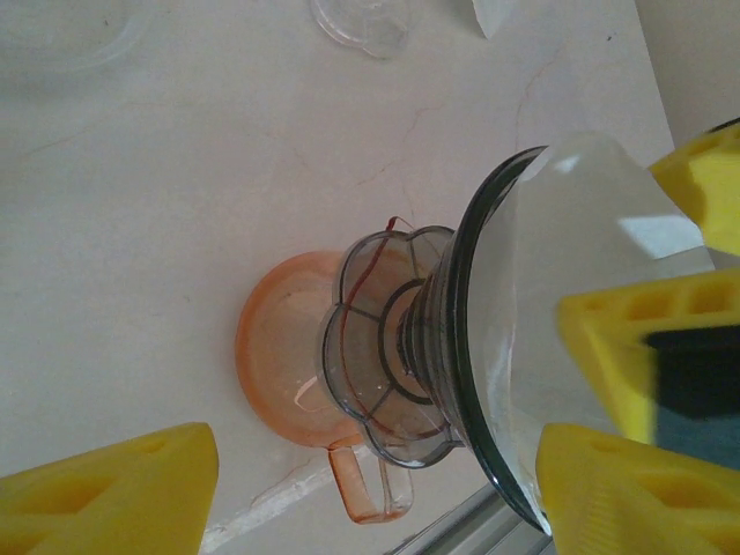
**Question:** Tell me the distance between the camera and the spot at pixel 30,360.
Options: 186 millimetres | 89 millimetres
**Answer:** 186 millimetres

**Question:** From where the camera stands, is the spot at pixel 232,113 or the spot at pixel 534,19 closer?
Options: the spot at pixel 232,113 | the spot at pixel 534,19
**Answer:** the spot at pixel 232,113

**Question:** What is the depth value of the cup located at 278,359?
Options: 905 millimetres | 467 millimetres | 241 millimetres
**Answer:** 241 millimetres

**Question:** Which object has the greater depth, the spot at pixel 302,317 or the spot at pixel 495,429?
Options: the spot at pixel 302,317 | the spot at pixel 495,429
**Answer:** the spot at pixel 302,317

**Question:** Could you estimate how far the spot at pixel 45,409 is from the camera?
Options: 186 millimetres | 121 millimetres
**Answer:** 186 millimetres

**Question:** depth of the spot at pixel 78,78
Options: 211 millimetres | 138 millimetres
**Answer:** 211 millimetres

**Question:** How far would I have to move to get from the spot at pixel 302,317 to the cup located at 278,359 in a straight line?
Options: 27 millimetres | 41 millimetres
**Answer:** 27 millimetres

